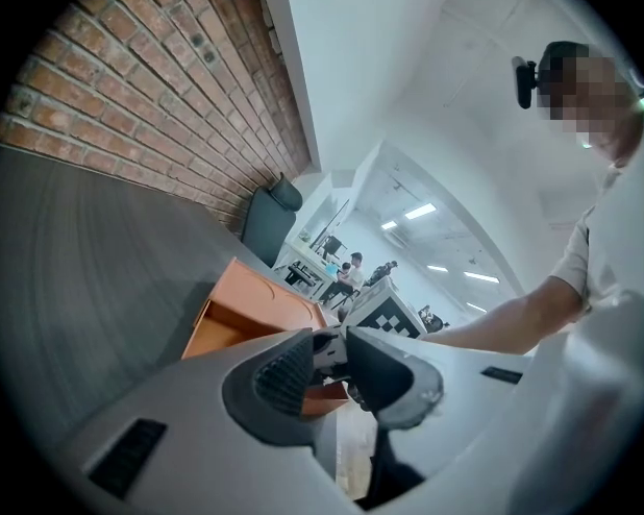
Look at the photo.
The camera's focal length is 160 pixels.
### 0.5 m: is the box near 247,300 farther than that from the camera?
no

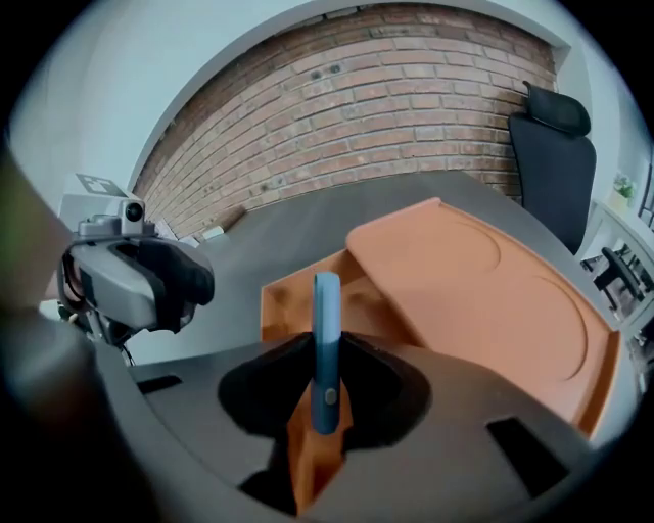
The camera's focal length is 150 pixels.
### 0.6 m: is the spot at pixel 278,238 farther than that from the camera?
no

